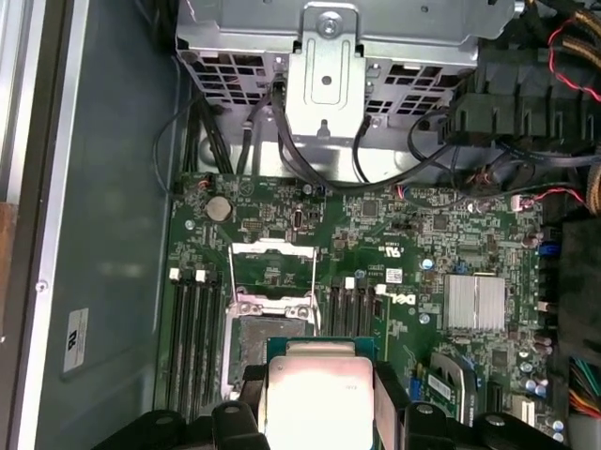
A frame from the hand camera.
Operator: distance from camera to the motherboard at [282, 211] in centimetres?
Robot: About 30.6 cm
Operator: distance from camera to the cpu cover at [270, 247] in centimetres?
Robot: About 30.0 cm
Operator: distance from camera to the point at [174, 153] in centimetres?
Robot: About 30.7 cm
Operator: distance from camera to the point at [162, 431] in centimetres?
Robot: About 9.6 cm
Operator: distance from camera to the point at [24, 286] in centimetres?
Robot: About 15.3 cm
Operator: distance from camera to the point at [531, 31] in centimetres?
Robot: About 22.4 cm
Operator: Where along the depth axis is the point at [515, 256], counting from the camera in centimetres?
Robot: About 30.1 cm
